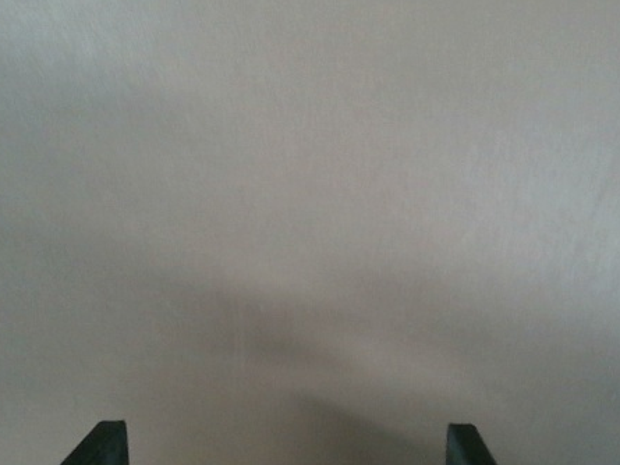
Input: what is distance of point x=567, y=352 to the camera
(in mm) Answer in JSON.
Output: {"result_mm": 233}
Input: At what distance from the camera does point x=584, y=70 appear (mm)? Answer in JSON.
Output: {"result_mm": 217}
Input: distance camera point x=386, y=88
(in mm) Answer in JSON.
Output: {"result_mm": 220}
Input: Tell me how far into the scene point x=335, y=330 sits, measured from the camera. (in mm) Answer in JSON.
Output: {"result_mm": 233}
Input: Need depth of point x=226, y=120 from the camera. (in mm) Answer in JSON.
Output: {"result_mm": 222}
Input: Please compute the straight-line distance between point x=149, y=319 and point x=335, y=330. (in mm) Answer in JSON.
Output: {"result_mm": 80}
